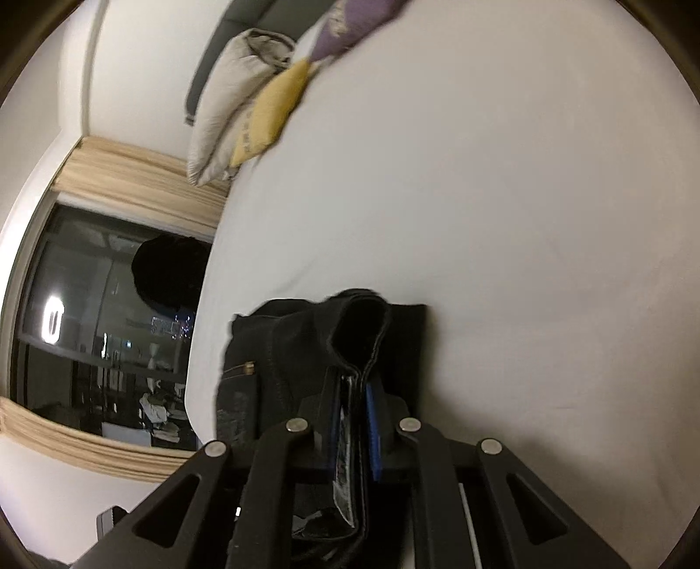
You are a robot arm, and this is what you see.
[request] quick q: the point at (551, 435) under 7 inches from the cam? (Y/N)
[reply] Y
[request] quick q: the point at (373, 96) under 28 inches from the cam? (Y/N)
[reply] Y
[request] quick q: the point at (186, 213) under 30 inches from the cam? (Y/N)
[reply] N
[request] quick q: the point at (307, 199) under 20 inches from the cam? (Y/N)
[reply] Y
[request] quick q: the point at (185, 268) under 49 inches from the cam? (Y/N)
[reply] N
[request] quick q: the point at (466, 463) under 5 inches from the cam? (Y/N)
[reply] Y
